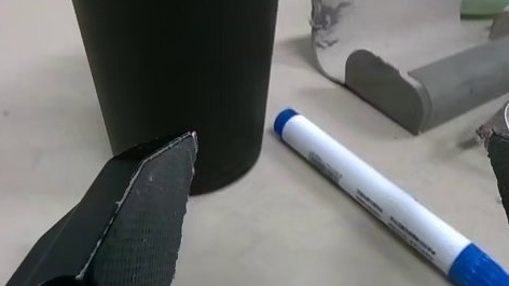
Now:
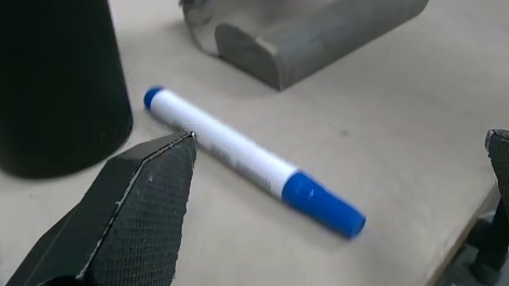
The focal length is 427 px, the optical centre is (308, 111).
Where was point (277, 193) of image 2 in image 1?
[444, 266]
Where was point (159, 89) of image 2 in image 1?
[292, 112]
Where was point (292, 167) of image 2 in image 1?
[465, 239]
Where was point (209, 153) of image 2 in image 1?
[352, 199]
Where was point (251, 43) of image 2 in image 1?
[395, 78]
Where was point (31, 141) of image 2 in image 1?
hidden
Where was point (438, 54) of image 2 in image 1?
out of view
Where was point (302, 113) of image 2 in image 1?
[446, 166]
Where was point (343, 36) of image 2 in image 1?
[488, 84]
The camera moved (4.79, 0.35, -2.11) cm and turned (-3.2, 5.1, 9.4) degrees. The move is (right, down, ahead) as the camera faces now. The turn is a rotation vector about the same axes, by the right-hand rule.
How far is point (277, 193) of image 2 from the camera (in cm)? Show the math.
Same point in image 1: (444, 266)
Lens distortion: small
With the camera's turn undone = (444, 266) rotated by (3.2, -5.1, -9.4) degrees = (422, 216)
Disparity in x = 422 − 277 = 145 px
Pixels from centre = 422 − 308 = 114 px
Depth = (focal length × move right − pixels from centre × move ahead) / disparity = (427 × 4.79 − 114 × (-2.11)) / 145 = (2045.33 − (-240.54)) / 145 = 2285.87 / 145 = 15.8 cm
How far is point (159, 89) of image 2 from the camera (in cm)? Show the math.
Same point in image 1: (292, 112)
Lens distortion: small
With the camera's turn undone = (292, 112) rotated by (3.2, -5.1, -9.4) degrees = (252, 94)
Disparity in x = 252 − 159 = 93 px
Pixels from centre = 252 − 308 = -56 px
Depth = (focal length × move right − pixels from centre × move ahead) / disparity = (427 × 4.79 − (-56) × (-2.11)) / 93 = (2045.33 − 118.16) / 93 = 1927.17 / 93 = 20.7 cm
